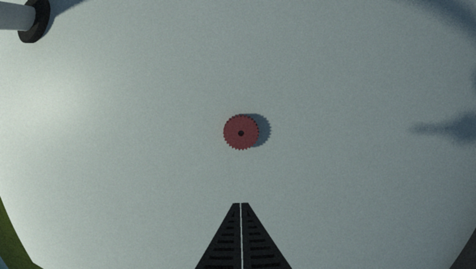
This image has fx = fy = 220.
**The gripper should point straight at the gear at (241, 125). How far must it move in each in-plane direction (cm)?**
0.3 right, then 1.2 up

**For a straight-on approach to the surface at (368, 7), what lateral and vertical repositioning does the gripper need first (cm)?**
19.0 right, then 19.1 up

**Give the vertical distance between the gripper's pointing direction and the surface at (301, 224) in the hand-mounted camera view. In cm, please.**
16.2 down

